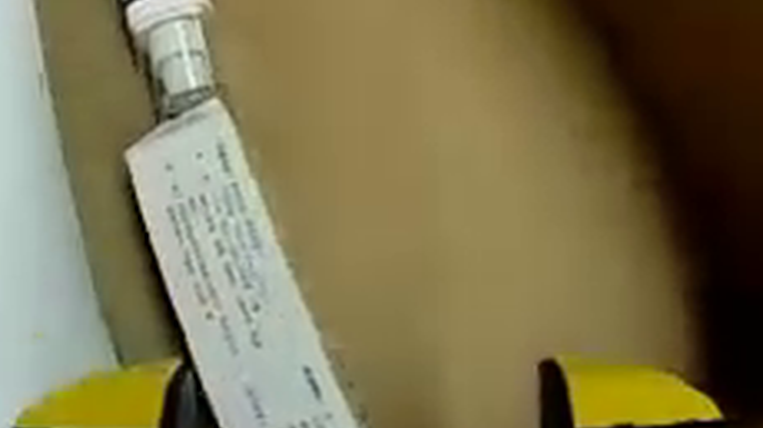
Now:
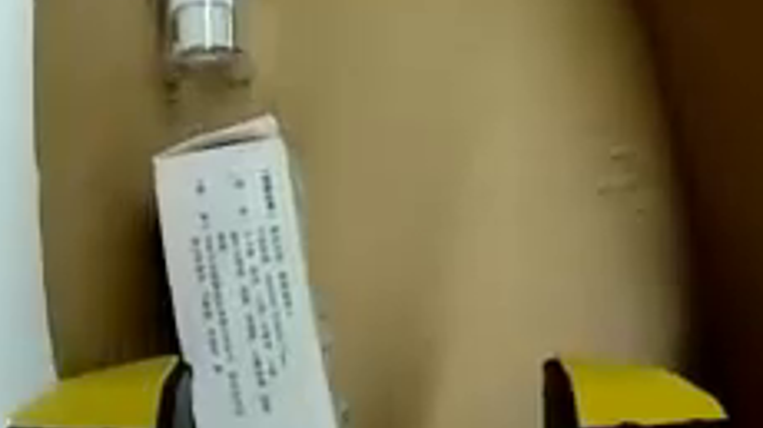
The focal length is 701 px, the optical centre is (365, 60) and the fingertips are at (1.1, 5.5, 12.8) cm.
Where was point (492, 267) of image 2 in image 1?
[480, 238]
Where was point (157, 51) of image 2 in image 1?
[151, 104]
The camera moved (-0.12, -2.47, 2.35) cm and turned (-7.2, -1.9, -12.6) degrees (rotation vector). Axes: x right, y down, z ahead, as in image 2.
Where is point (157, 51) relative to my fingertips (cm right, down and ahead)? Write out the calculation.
Same point in image 1: (151, 104)
Lens distortion: small
With the camera's turn undone = (151, 104) rotated by (7.2, 1.9, 12.6) degrees = (180, -29)
Parallax in y = -29 - 51 = -80 px
Pixels from centre = -29 - 60 = -89 px
Depth = (focal length * move down - pixels from centre * move ahead) / parallax = (701 * (-2.47) - (-89) * 2.35) / (-80) = (-1731.47 - (-209.15)) / (-80) = -1522.32 / (-80) = 19.0 cm
Right of the camera ~ -5.8 cm
Down from the camera ~ -0.3 cm
Offset = (right, down, depth) - fingertips = (-5.8, -0.3, 19.0) - (1.1, 5.5, 12.8) = (-6.9, -5.8, 6.2) cm
Between the fingers? no
